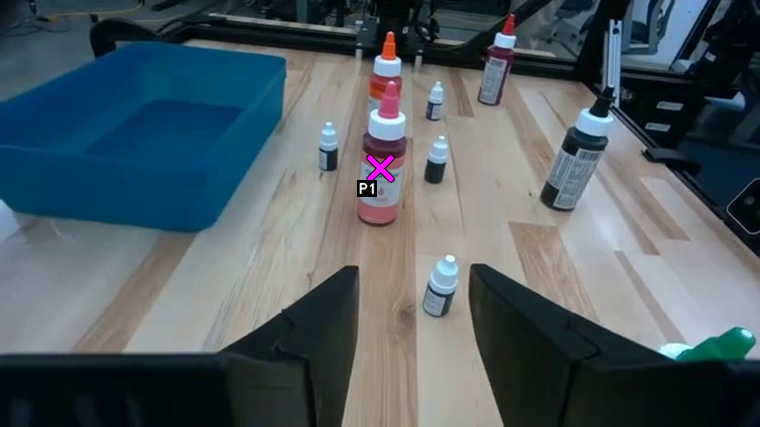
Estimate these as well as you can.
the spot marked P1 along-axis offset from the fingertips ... 20.0 cm
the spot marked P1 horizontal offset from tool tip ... left 1.3 cm
